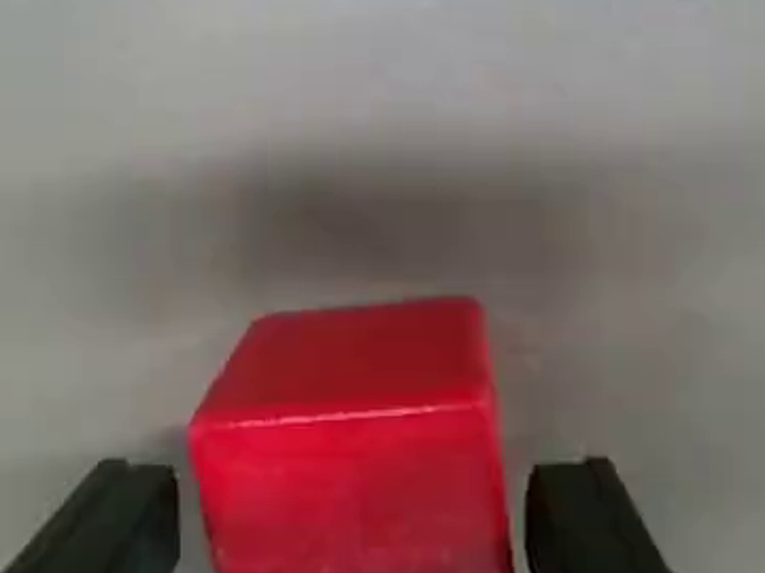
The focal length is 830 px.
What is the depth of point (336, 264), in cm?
16.9
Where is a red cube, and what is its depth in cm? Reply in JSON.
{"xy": [345, 431], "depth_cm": 11.7}
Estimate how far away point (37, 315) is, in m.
0.17
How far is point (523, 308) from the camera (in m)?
0.17
